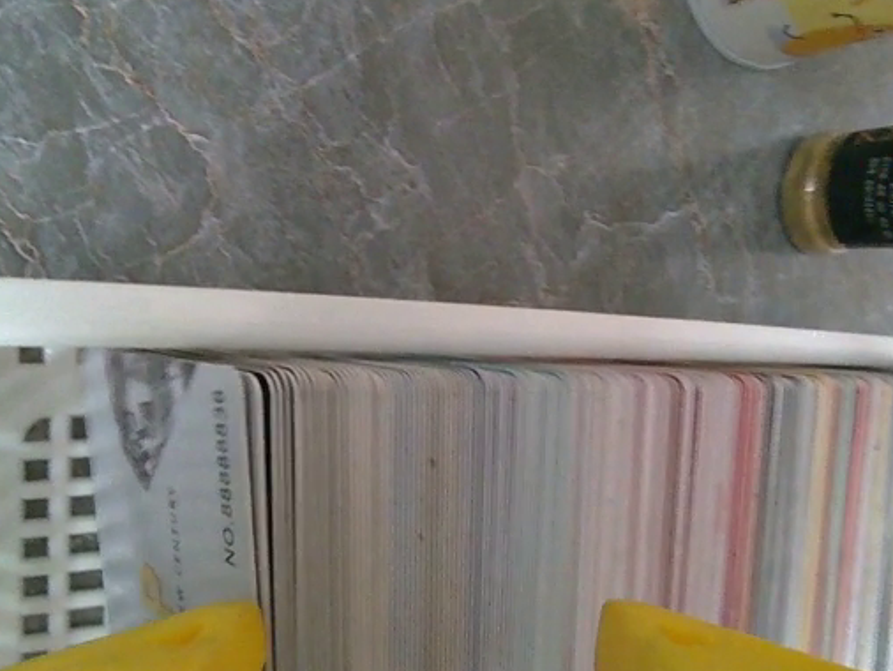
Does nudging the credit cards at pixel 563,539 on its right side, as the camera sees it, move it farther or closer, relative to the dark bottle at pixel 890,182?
farther
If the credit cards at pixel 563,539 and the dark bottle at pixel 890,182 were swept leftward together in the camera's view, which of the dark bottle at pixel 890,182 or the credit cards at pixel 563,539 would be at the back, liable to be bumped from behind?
the dark bottle
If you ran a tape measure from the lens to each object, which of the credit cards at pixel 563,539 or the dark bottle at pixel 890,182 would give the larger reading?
the dark bottle
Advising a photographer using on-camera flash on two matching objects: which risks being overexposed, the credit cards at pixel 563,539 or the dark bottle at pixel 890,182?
the credit cards
